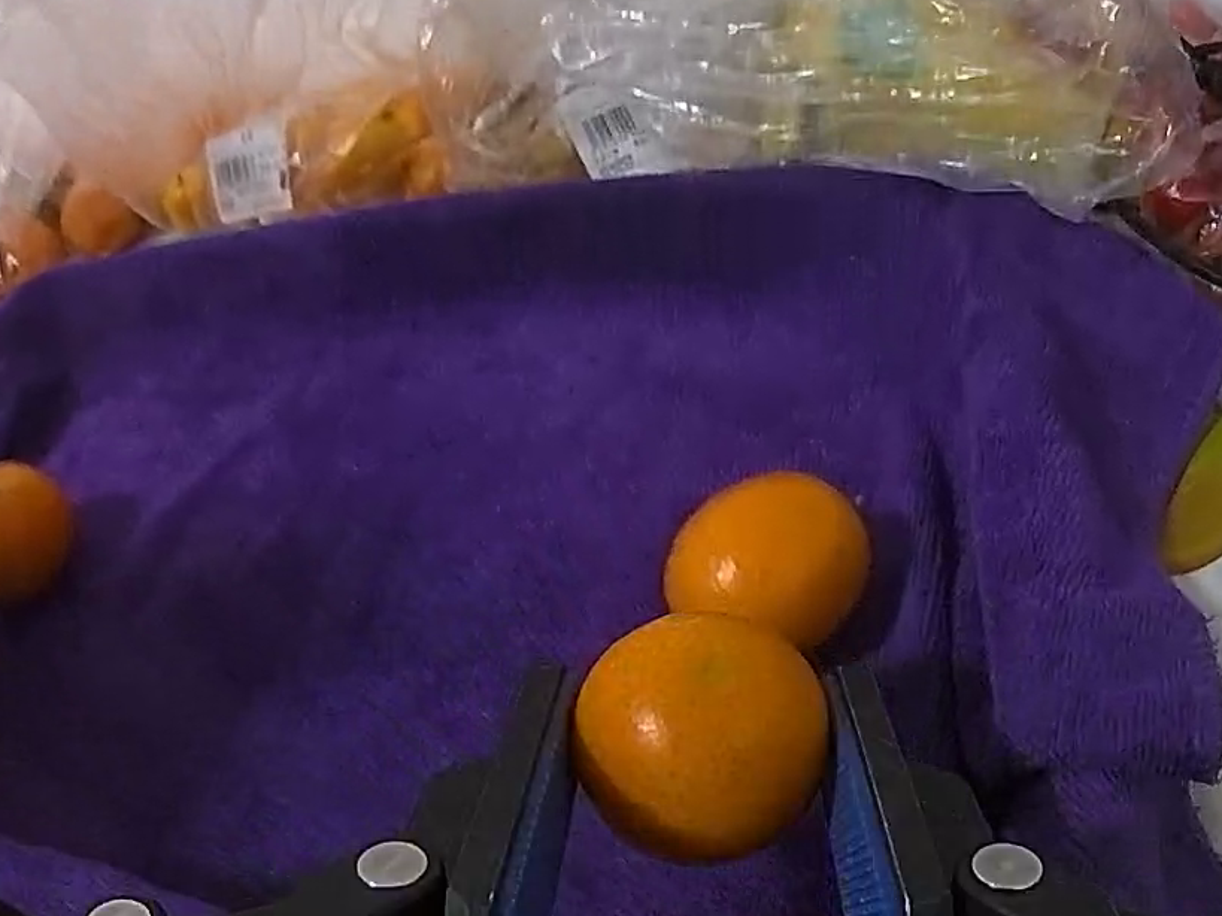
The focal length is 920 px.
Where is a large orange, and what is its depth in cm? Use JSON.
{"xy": [776, 551], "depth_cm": 14.9}
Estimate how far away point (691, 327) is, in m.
0.237
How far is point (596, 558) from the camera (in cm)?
18.7
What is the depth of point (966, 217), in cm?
20.7
